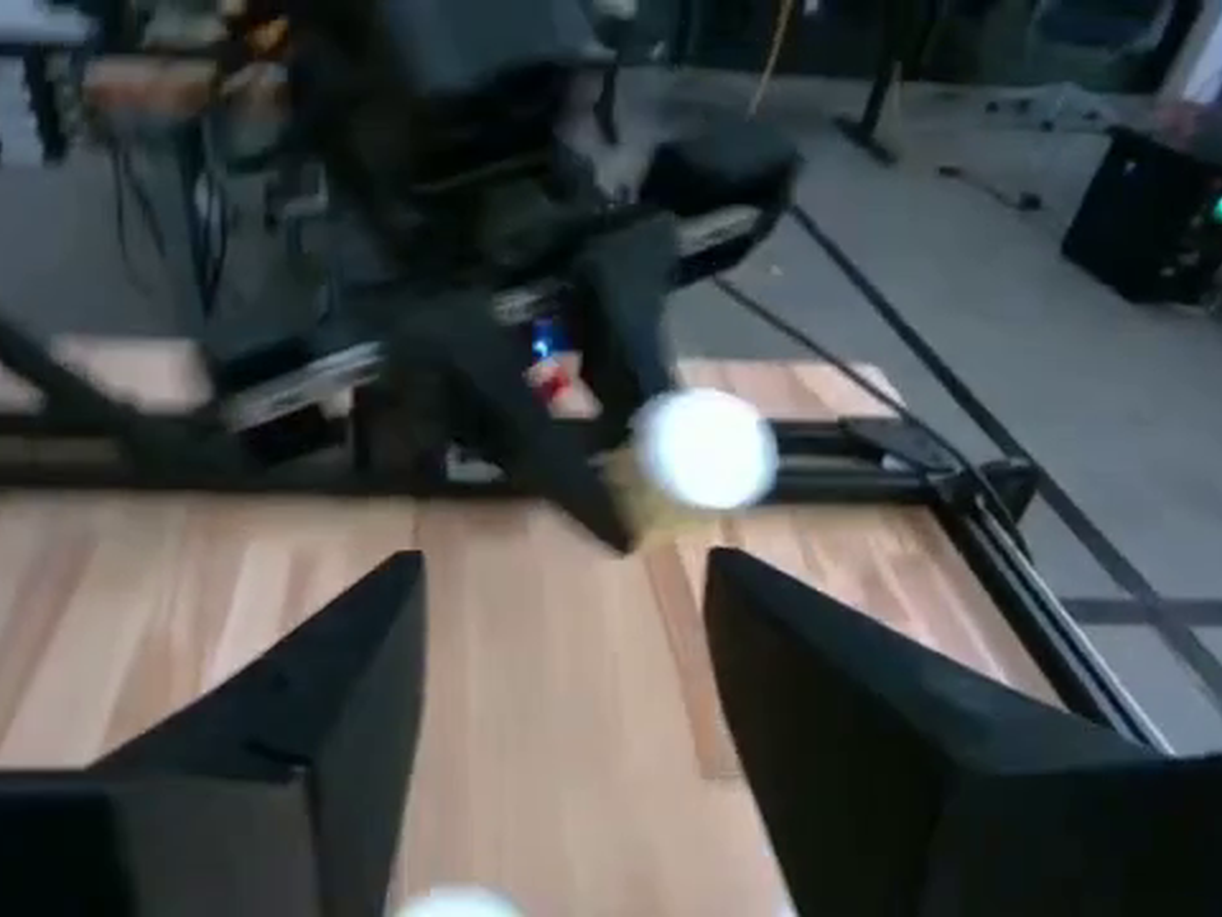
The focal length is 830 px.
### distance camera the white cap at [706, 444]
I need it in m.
0.167 meters.

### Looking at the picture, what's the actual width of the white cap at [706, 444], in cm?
2.9 centimeters.

